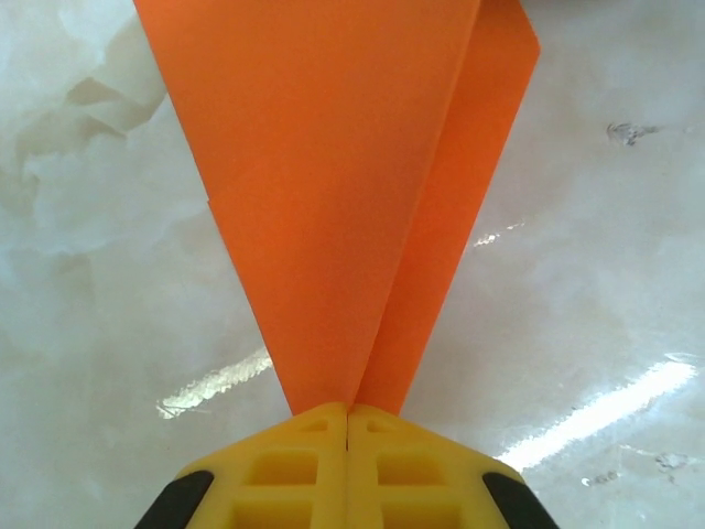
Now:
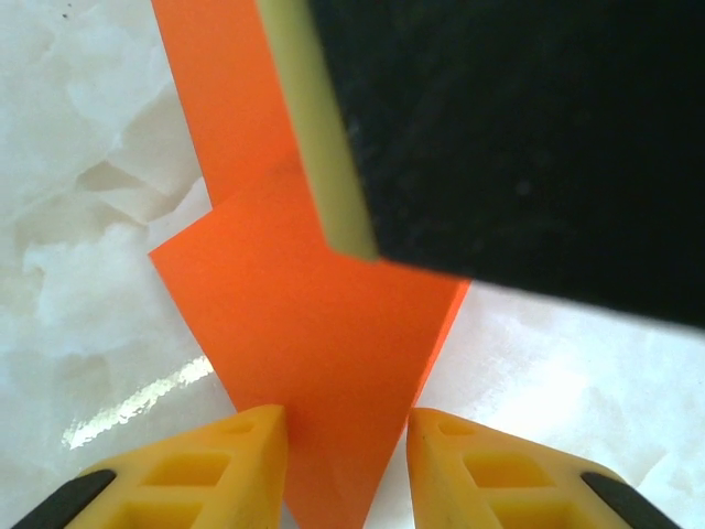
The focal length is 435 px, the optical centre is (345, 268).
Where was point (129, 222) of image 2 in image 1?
[110, 132]
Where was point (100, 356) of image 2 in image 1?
[85, 254]
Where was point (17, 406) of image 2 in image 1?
[18, 297]
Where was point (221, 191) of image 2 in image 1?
[189, 96]
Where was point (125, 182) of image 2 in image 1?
[106, 95]
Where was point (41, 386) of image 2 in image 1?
[37, 280]
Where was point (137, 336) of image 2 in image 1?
[116, 236]
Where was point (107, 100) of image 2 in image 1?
[91, 21]
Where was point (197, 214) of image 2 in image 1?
[169, 121]
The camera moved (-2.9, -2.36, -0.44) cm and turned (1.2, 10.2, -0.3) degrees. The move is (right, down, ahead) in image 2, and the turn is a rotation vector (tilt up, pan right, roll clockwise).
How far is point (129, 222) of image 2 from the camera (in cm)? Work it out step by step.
In image 1: (110, 132)
Lens distortion: small
With the camera's turn undone = (110, 132) rotated by (-1.2, -10.2, 0.3) degrees = (1, 124)
Shift in x = 1 - 129 = -128 px
Pixels from centre = 1 - 345 = -344 px
Depth = (focal length · move right - pixels from centre · move ahead) / shift = (435 · (-2.9) - (-344) · (-0.44)) / (-128) = (-1261.5 - 151.36) / (-128) = -1412.86 / (-128) = 11.0 cm
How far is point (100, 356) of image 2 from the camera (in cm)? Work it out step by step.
In image 1: (85, 254)
Lens distortion: small
With the camera's turn undone = (85, 254) rotated by (-1.2, -10.2, 0.3) degrees = (-34, 260)
Shift in x = -34 - 100 = -134 px
Pixels from centre = -34 - 345 = -379 px
Depth = (focal length · move right - pixels from centre · move ahead) / shift = (435 · (-2.9) - (-379) · (-0.44)) / (-134) = (-1261.5 - 166.76) / (-134) = -1428.26 / (-134) = 10.7 cm
